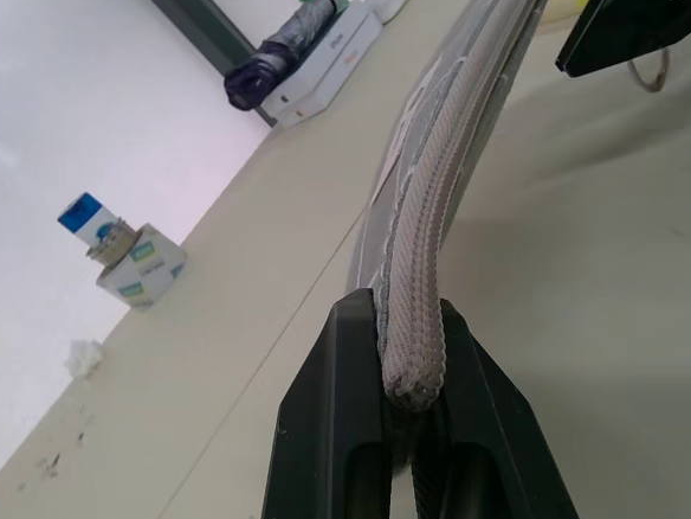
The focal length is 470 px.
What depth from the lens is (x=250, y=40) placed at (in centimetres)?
92.6

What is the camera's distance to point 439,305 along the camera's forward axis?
7.0 cm

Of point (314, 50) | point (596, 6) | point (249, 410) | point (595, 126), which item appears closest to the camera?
point (596, 6)

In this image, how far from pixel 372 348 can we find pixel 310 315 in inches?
8.56

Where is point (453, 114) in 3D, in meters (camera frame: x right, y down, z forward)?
(0.020, -0.026, 0.084)

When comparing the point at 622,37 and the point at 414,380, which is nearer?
the point at 414,380

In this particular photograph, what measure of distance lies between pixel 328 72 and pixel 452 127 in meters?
0.541

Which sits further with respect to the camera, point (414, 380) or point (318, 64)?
point (318, 64)

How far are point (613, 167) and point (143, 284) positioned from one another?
481 millimetres

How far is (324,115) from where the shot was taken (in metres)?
0.556

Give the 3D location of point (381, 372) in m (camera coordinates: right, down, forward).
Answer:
(0.005, 0.016, 0.066)

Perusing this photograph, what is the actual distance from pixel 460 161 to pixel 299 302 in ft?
0.763

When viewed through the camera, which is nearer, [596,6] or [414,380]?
[414,380]

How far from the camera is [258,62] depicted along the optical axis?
560 millimetres

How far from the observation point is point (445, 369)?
6.5cm

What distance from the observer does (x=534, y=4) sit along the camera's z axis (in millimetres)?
105

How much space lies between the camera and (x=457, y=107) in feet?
0.280

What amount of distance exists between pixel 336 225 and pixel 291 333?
0.092 meters

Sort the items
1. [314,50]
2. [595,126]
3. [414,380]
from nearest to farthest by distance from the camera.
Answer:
[414,380]
[595,126]
[314,50]

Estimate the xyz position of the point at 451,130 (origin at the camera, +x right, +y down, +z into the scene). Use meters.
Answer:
(0.019, -0.023, 0.082)

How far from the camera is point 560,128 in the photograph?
0.717 ft

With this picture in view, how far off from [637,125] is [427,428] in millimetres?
178

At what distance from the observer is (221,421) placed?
273 mm
